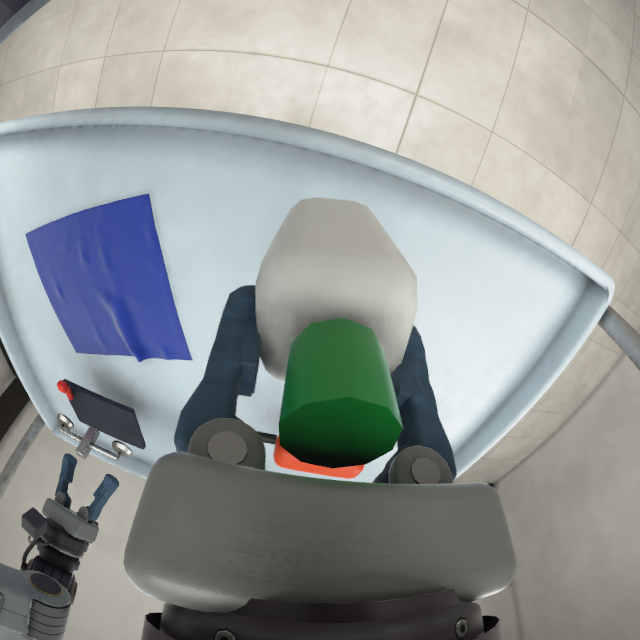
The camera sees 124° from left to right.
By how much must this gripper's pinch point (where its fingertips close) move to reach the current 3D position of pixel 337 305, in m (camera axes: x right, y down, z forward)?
(0.003, -0.007, -0.041)

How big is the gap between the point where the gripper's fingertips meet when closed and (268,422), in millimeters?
393

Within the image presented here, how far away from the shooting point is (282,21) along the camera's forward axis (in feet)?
1.968

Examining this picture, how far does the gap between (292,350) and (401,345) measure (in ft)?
0.125

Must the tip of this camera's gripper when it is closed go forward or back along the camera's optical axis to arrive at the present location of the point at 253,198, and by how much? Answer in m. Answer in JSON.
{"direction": "forward", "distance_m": 0.150}

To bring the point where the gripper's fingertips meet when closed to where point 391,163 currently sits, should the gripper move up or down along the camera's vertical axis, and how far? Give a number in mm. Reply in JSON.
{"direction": "up", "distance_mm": 127}

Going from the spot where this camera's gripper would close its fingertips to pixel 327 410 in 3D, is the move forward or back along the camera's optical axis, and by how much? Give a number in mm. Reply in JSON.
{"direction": "back", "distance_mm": 67}

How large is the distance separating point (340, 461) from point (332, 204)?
4.85 inches

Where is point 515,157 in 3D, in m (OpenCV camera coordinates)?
(0.712, -0.592, 0.797)

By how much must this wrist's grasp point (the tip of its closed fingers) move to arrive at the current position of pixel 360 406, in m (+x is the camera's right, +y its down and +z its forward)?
(0.006, 0.014, -0.068)

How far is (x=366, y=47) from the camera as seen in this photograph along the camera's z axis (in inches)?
25.54

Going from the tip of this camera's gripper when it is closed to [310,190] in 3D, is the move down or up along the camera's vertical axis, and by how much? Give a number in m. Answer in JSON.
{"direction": "up", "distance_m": 0.128}

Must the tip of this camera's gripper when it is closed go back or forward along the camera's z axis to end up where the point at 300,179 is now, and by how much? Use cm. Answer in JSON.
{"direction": "forward", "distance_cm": 13.8}

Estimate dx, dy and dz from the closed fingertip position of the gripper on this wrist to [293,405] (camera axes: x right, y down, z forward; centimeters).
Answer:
(-0.7, 1.5, -6.5)

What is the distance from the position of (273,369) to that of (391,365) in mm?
40

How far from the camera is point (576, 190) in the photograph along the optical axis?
0.813m

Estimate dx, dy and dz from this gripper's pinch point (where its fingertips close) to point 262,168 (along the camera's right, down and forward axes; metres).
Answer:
(-0.058, -0.149, 0.133)

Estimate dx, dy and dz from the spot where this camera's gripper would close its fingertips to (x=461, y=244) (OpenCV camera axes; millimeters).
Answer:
(150, -84, 164)

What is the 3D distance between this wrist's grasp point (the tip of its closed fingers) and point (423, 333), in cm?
26.3

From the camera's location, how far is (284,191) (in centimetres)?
26.8
